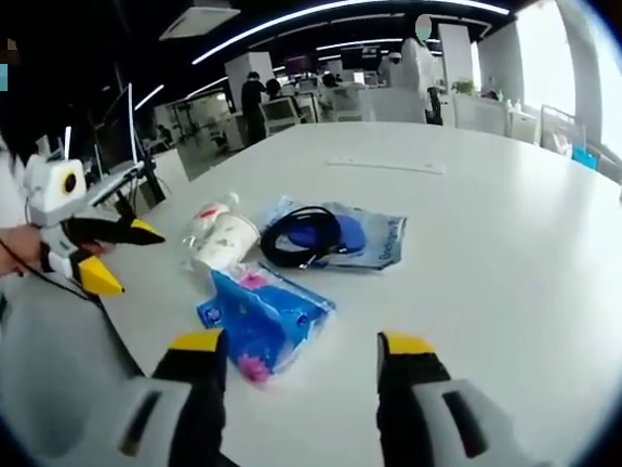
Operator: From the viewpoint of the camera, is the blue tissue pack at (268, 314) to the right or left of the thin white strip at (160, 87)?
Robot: Right
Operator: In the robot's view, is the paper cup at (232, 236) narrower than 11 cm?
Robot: Yes
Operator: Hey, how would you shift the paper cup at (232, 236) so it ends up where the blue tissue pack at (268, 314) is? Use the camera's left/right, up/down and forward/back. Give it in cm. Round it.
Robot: 6 cm right; 7 cm down; 8 cm back
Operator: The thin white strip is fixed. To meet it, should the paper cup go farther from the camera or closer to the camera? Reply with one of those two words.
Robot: Farther
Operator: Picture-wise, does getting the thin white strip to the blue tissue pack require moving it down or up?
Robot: Down
